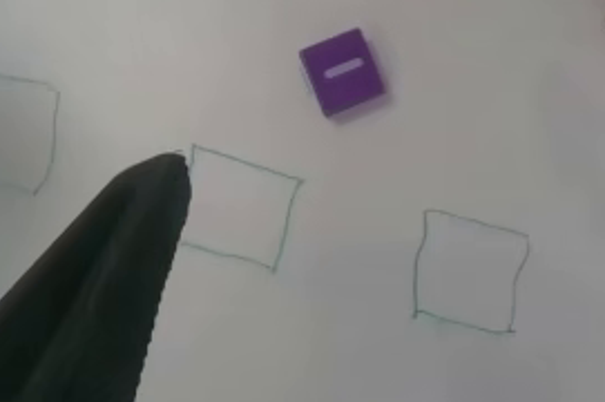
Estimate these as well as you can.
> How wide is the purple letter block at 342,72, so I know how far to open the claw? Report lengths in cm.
3.0 centimetres
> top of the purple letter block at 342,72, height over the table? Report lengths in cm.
1.6 centimetres
